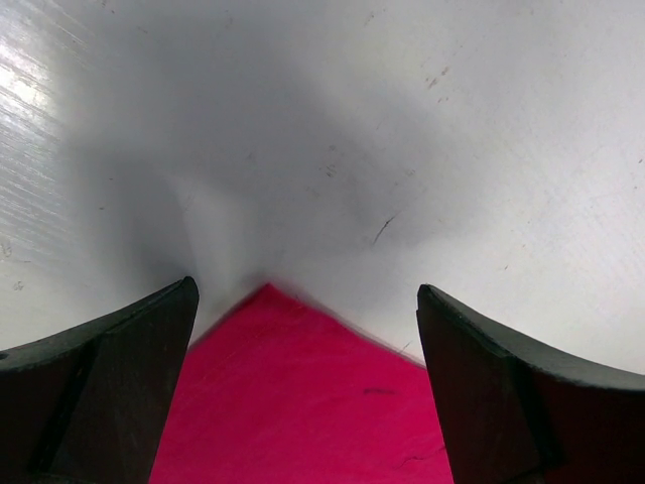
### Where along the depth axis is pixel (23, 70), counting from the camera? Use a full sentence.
The depth of pixel (23, 70) is 9.8 centimeters.

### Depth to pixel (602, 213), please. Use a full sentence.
As far as I can tell, pixel (602, 213) is 19.6 centimeters from the camera.

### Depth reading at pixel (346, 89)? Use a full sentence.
In camera coordinates, pixel (346, 89) has a depth of 12.4 centimeters.

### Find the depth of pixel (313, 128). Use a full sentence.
Along the camera's viewing axis, pixel (313, 128) is 12.8 centimeters out.

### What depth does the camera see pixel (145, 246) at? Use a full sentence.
In this image, the depth of pixel (145, 246) is roughly 13.6 centimeters.

